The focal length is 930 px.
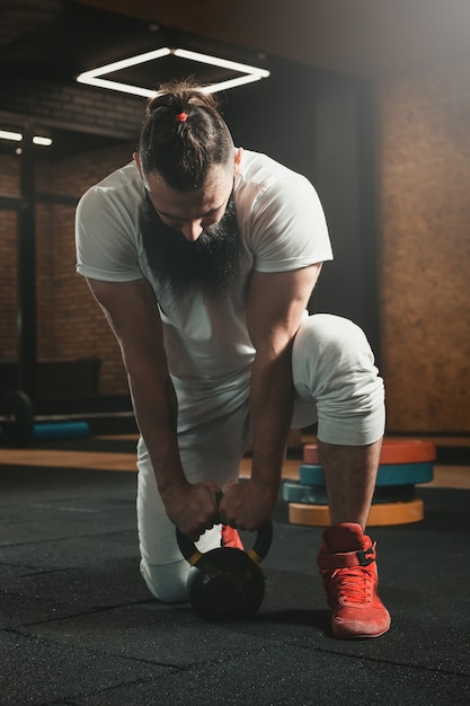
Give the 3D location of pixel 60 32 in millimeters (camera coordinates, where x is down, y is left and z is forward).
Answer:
(-2330, 1269, 6723)

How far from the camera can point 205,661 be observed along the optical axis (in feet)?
4.96

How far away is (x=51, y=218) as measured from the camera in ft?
39.5

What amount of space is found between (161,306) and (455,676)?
0.90 meters

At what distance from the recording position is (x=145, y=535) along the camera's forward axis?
2027 millimetres

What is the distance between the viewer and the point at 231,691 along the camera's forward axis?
4.41 feet

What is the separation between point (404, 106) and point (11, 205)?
330 cm

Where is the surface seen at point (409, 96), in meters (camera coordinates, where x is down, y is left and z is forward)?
(-2.10, -1.43, 7.57)

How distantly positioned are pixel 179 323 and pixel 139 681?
2.44 ft

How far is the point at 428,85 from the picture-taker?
743 centimetres

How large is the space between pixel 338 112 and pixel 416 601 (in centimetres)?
632

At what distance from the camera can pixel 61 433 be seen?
7.46 metres

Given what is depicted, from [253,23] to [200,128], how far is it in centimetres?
514

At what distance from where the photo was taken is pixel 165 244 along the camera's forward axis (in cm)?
175

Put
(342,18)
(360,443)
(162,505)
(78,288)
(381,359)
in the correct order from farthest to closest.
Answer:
(78,288)
(381,359)
(342,18)
(162,505)
(360,443)

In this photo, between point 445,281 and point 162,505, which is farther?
point 445,281

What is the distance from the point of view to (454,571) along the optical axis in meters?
2.28

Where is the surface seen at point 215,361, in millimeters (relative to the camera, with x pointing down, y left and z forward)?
(18, 41, 1958)

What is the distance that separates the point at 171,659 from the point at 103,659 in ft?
0.38

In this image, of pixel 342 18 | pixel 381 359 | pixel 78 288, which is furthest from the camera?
pixel 78 288

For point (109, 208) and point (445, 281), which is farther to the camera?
point (445, 281)

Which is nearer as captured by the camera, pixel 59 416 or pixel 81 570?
pixel 81 570

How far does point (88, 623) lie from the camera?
5.92 feet
